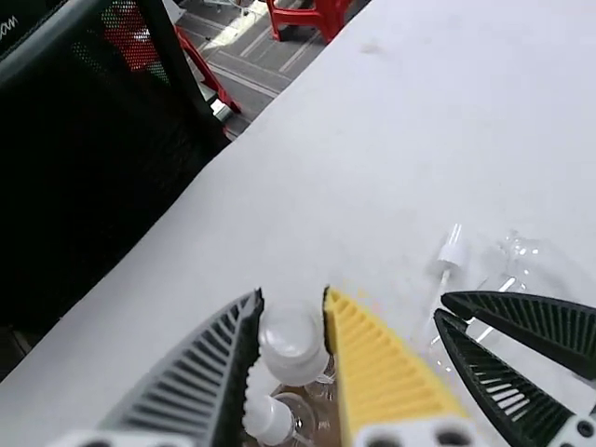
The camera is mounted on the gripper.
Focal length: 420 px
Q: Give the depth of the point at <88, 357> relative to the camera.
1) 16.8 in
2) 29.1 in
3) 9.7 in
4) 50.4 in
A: 1) 16.8 in
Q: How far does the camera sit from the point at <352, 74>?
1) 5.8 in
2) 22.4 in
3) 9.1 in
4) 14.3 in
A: 2) 22.4 in
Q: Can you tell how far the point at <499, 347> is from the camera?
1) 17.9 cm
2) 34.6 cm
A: 2) 34.6 cm
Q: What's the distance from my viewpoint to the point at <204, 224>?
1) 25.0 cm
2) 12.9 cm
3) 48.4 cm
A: 3) 48.4 cm
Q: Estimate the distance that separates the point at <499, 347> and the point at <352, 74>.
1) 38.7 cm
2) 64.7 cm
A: 1) 38.7 cm
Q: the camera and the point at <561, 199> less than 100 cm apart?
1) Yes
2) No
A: 1) Yes
